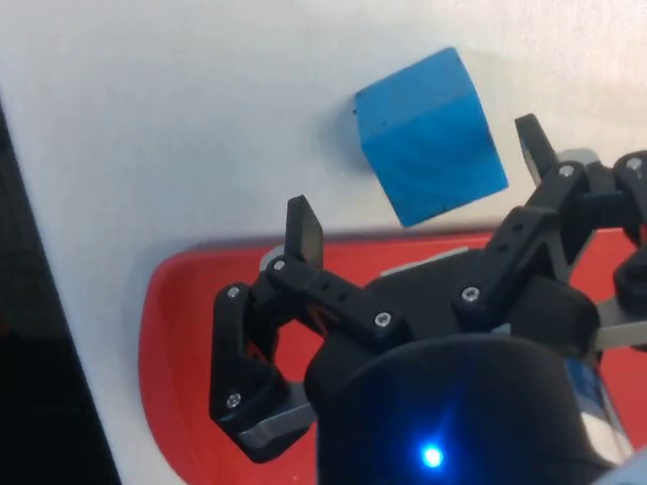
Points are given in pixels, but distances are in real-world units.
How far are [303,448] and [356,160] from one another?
9.49 inches

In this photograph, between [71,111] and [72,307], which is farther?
[72,307]

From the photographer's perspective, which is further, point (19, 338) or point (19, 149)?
point (19, 338)

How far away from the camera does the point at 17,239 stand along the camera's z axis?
1.308 meters

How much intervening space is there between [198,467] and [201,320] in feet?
0.399

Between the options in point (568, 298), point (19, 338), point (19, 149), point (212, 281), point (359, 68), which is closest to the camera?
point (568, 298)

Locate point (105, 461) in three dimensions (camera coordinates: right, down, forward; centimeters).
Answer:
(-47.2, 44.7, 133.3)

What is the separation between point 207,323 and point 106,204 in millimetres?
92

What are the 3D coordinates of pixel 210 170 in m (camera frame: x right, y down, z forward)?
(-0.059, -0.042, 0.314)

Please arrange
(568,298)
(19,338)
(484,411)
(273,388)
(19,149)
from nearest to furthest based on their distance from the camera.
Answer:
(484,411) < (568,298) < (273,388) < (19,149) < (19,338)

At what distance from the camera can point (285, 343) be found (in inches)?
15.14

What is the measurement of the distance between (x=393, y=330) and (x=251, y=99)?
0.606ft

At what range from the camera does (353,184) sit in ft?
1.048

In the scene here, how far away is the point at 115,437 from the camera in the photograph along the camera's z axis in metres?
0.448

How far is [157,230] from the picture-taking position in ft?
1.105

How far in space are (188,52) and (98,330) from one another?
19.1 cm

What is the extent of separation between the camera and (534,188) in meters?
0.322

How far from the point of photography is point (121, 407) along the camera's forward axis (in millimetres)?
428

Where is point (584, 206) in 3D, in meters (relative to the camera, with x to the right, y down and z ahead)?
(0.071, -0.013, 0.170)

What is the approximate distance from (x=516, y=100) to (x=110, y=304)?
25.4 centimetres

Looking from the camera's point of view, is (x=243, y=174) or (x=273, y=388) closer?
(x=273, y=388)

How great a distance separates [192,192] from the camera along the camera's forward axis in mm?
322

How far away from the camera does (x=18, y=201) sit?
4.075ft
